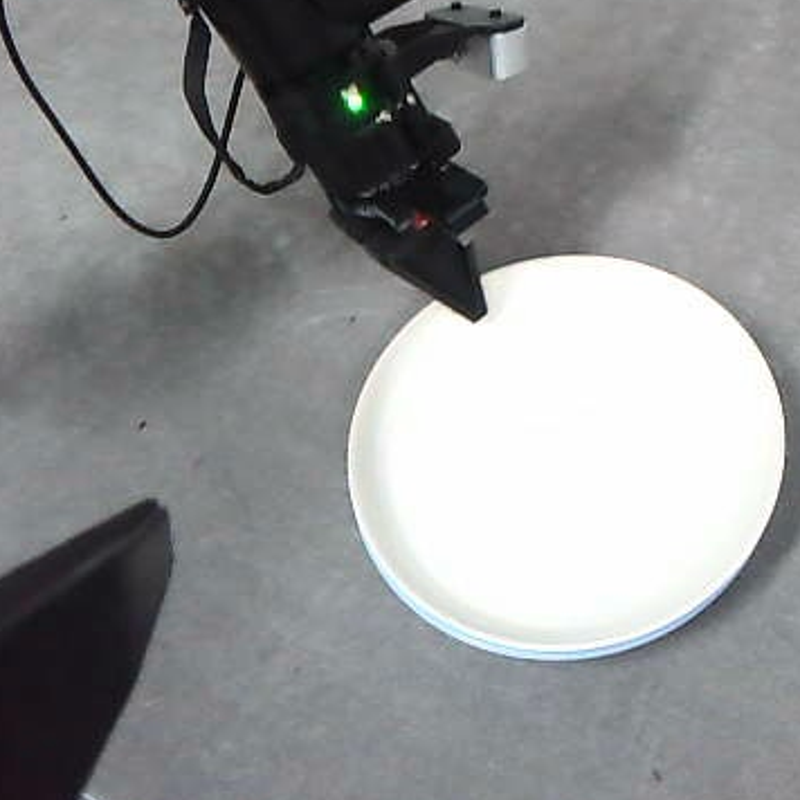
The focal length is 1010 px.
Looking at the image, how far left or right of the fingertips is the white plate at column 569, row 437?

right: 14mm

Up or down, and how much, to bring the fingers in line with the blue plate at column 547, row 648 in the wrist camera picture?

down: 223mm

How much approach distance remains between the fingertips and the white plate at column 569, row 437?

~337mm

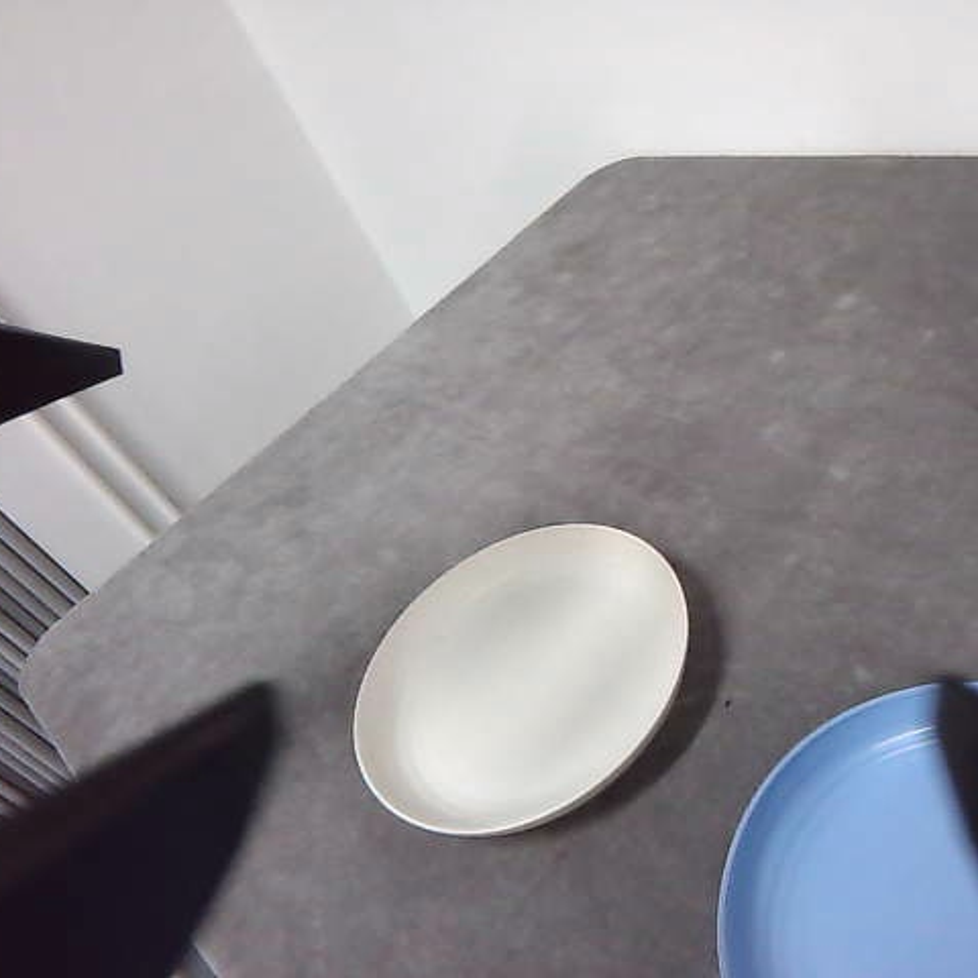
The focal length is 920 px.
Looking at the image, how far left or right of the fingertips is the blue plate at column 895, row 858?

right: 118mm

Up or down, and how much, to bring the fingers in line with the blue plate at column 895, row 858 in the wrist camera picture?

down: 208mm

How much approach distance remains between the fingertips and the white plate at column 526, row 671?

~352mm

